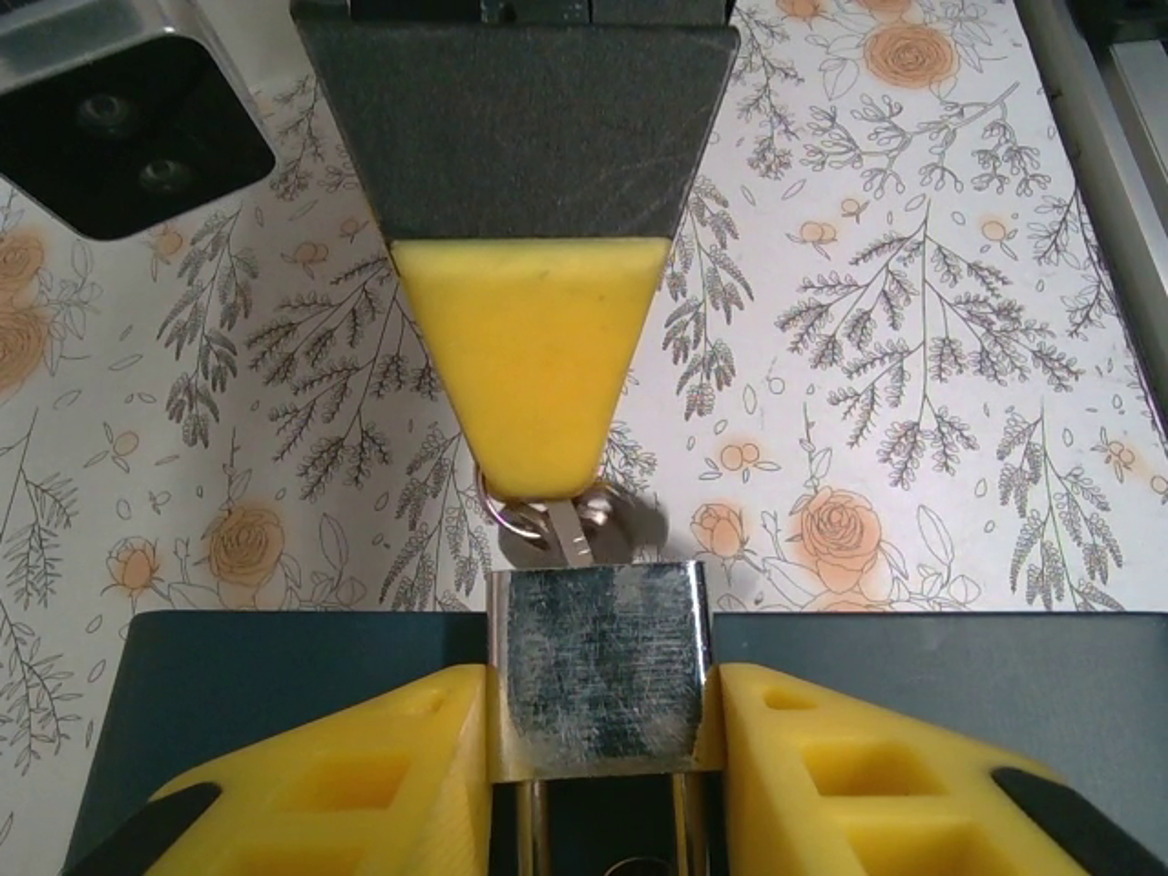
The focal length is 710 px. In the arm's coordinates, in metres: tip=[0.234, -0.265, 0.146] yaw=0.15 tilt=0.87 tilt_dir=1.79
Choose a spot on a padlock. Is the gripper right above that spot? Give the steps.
Padlock: pixel (594, 667)
Going straight down, the gripper lands at: (603, 699)
Offset right in the image ≈ -0.001 m
Offset up in the image ≈ 0.003 m
Image right, in the arm's axes = (cos(yaw), sin(yaw)) = (cos(0.15), sin(0.15)) = (0.989, 0.149)
Image up, in the arm's axes = (-sin(yaw), cos(yaw)) = (-0.149, 0.989)
Move = offset right · image right + offset up · image up = -0.001 · (0.989, 0.149) + 0.003 · (-0.149, 0.989) = (-0.001, 0.003) m
Goal = tip + move = (0.234, -0.265) + (-0.001, 0.003) = (0.233, -0.262) m
Distance to move = √((-0.001)² + 0.003²) = 0.003 m
Lined up (within 0.02 m)? 0.003 < 0.02, so yes
